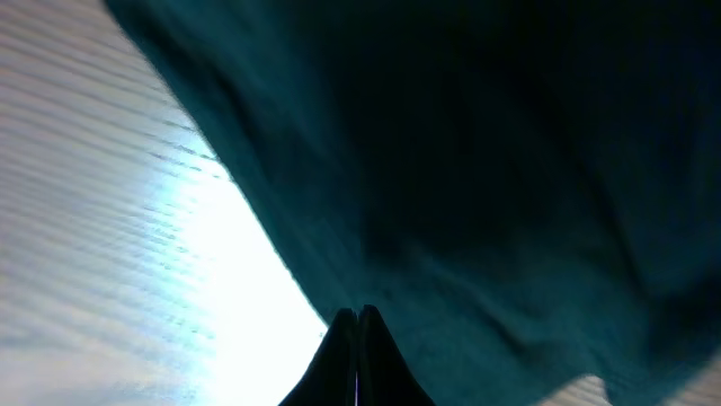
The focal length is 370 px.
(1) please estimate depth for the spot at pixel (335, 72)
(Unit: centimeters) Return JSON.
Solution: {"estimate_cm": 9.6}
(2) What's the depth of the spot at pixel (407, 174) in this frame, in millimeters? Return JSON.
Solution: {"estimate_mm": 105}
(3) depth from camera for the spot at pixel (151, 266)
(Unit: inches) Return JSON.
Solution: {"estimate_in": 4.7}
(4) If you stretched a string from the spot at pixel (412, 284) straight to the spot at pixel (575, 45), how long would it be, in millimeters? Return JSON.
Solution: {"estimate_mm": 79}
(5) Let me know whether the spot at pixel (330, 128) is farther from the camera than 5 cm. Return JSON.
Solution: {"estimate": true}
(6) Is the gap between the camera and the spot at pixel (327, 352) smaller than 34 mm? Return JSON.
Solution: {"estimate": false}
